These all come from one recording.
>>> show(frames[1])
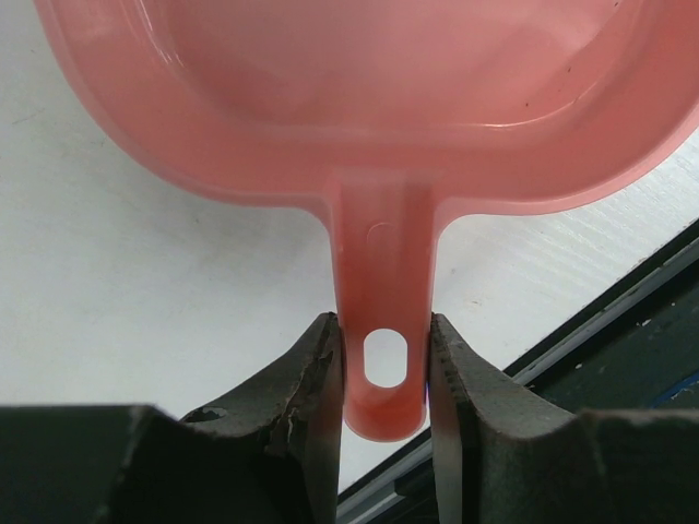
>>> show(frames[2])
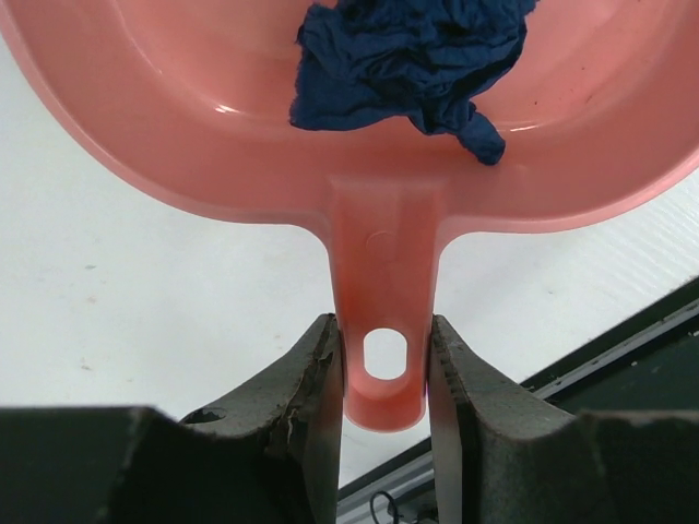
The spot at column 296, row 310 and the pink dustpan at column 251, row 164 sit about 19.8 centimeters from each other.
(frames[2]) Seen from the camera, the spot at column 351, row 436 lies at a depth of 39.3 centimeters.
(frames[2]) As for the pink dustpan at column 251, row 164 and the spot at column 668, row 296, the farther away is the spot at column 668, row 296.
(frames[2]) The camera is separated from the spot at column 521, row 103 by 11.3 centimeters.
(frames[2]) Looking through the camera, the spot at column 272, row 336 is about 32.9 centimeters away.
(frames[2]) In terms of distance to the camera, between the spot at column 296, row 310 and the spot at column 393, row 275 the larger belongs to the spot at column 296, row 310.
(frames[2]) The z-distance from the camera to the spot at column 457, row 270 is 25.3 centimeters.
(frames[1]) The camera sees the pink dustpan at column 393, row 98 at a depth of 12.6 centimeters.
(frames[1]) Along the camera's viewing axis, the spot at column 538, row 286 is 18.8 centimeters out.
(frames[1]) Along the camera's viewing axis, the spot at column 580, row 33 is 11.3 centimeters out.
